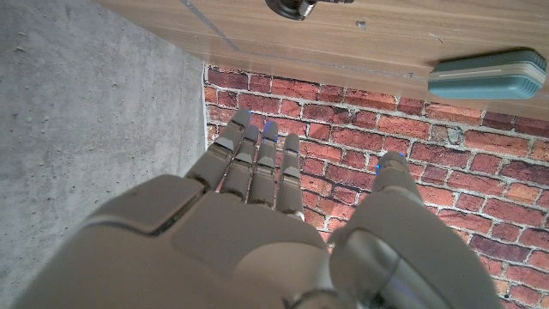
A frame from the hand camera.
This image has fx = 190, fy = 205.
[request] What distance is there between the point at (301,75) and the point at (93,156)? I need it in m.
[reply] 0.594
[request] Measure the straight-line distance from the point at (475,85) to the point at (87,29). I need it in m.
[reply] 0.676
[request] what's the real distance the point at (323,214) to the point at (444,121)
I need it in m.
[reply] 0.533
